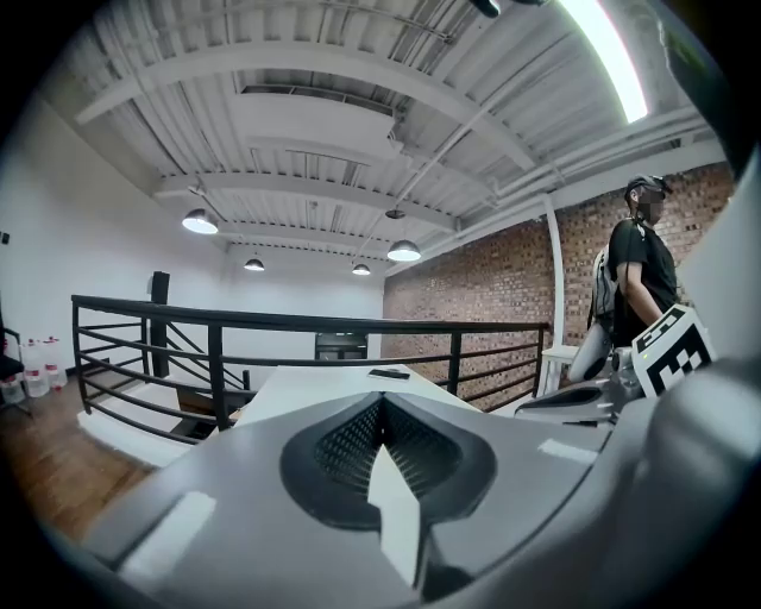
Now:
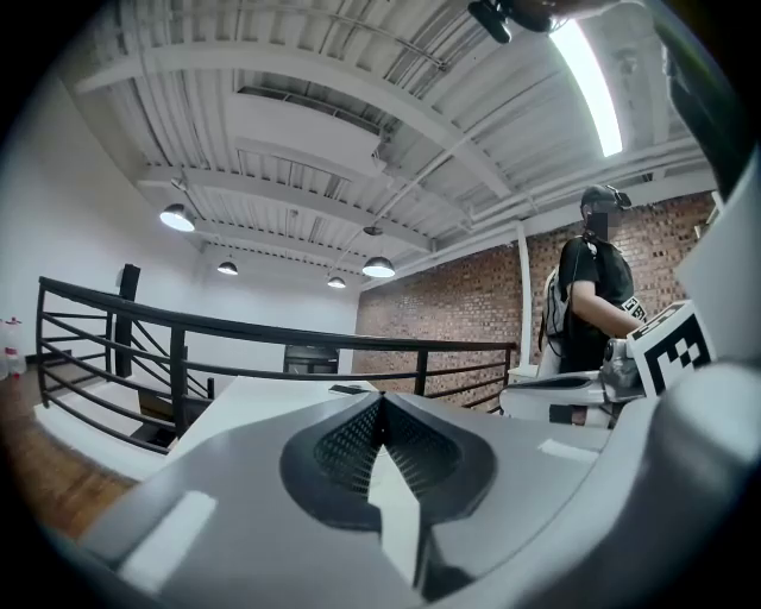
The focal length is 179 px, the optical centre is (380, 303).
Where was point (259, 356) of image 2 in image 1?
[291, 345]
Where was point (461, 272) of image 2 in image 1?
[489, 251]
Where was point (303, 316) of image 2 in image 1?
[331, 305]
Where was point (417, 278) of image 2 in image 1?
[444, 260]
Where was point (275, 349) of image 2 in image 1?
[306, 338]
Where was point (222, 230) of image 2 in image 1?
[245, 229]
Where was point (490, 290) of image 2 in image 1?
[520, 268]
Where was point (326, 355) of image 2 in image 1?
[355, 341]
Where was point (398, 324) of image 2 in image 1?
[426, 307]
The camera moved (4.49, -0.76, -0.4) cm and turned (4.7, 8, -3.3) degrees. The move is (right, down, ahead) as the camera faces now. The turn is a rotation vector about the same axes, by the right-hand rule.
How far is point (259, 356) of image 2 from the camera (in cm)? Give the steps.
In image 1: (291, 345)
Lens distortion: too large to triangulate
Depth ≈ 483.7 cm
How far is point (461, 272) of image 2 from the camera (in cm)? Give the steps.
In image 1: (489, 251)
Lens distortion: too large to triangulate
Depth ≈ 287.7 cm
